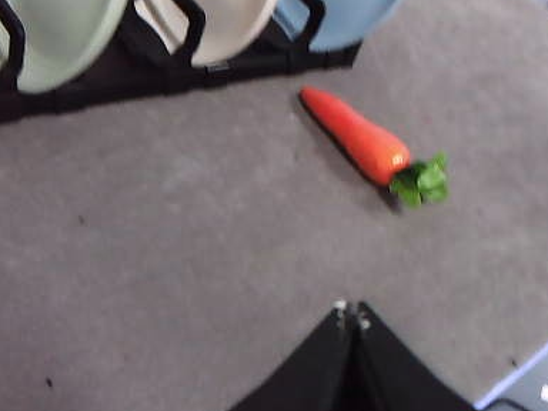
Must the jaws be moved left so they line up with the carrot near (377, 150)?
No
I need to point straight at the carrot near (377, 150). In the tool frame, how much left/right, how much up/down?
Right: 23 mm / down: 93 mm
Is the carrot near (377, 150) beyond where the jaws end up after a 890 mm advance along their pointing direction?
No
